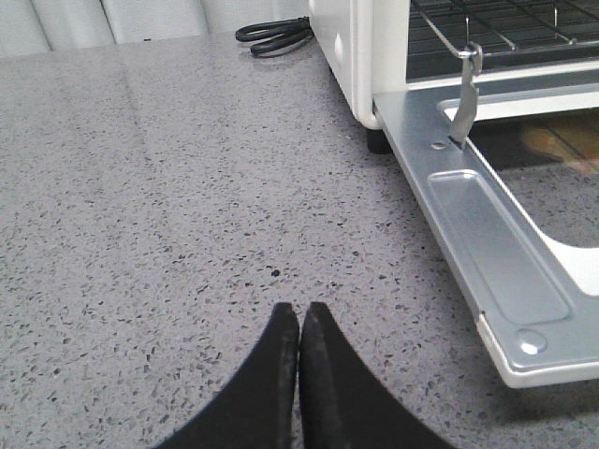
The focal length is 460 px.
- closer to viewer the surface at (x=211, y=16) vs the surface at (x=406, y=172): the surface at (x=406, y=172)
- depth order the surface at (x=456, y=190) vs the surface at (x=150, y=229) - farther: the surface at (x=150, y=229)
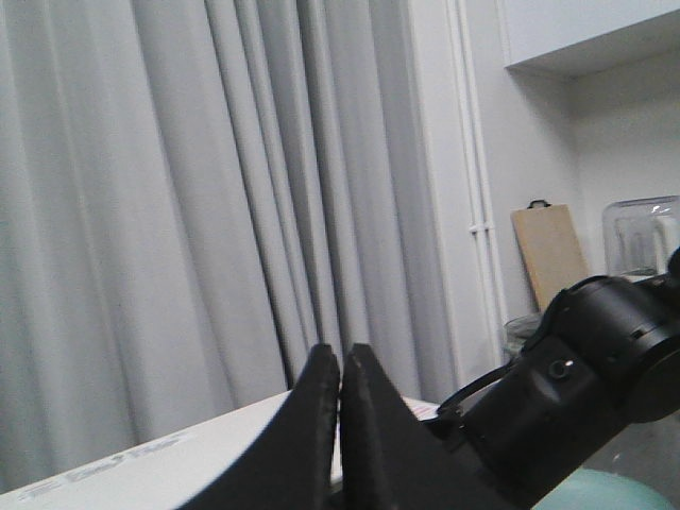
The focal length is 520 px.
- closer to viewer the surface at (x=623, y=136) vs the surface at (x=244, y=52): the surface at (x=244, y=52)
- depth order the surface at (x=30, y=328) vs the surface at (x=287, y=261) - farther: the surface at (x=287, y=261)
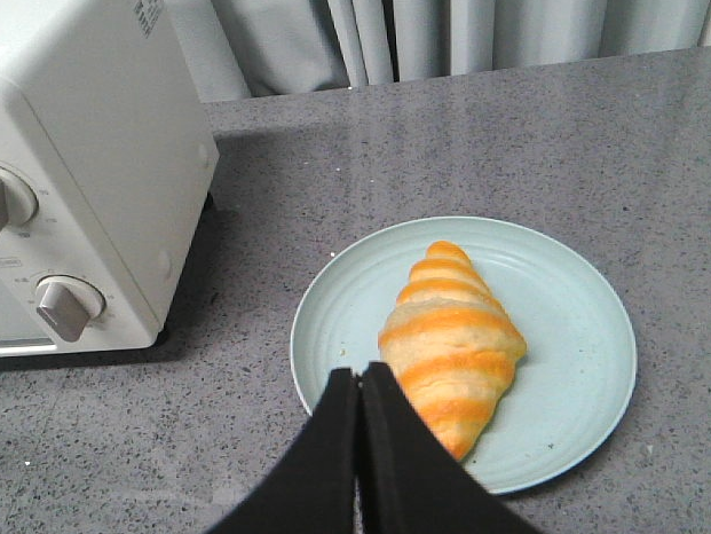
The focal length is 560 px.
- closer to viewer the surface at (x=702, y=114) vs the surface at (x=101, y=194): the surface at (x=101, y=194)
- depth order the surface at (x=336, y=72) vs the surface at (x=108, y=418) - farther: the surface at (x=336, y=72)
